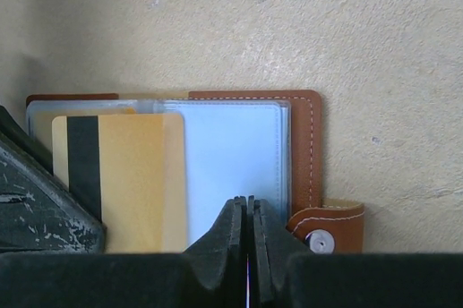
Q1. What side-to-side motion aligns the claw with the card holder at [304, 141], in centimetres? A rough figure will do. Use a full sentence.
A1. To be in line with the card holder at [304, 141], the fingertips should slide 2cm to the right.

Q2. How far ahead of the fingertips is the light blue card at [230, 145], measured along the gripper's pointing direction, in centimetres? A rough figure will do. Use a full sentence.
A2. Projected onto the approach axis, the distance from the fingertips to the light blue card at [230, 145] comes to 2cm.

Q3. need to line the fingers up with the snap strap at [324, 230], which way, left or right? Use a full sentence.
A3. With respect to the fingers, the snap strap at [324, 230] is located on the right.

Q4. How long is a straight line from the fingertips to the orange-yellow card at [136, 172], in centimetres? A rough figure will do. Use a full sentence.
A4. The gap between the jaw tips and the orange-yellow card at [136, 172] is about 5cm.

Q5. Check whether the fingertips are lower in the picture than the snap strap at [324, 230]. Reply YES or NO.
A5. NO.

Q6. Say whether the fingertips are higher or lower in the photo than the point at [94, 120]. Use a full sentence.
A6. The fingertips are lower in the photo.

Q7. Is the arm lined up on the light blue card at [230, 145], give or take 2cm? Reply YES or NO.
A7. YES

